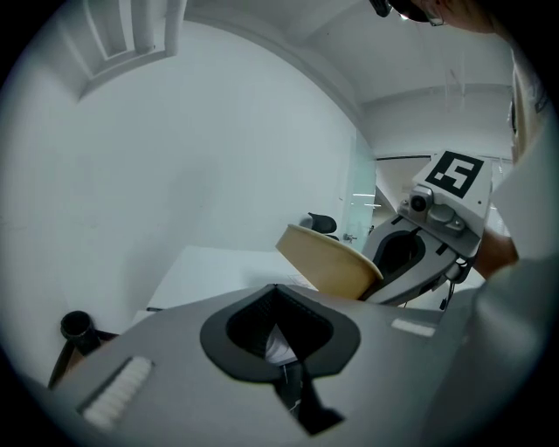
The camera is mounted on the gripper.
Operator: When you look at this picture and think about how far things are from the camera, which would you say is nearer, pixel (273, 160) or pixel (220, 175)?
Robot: pixel (220, 175)
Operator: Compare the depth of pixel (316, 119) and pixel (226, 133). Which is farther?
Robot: pixel (316, 119)
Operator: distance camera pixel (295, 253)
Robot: 17 centimeters
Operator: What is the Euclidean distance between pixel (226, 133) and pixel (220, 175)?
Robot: 26 centimeters
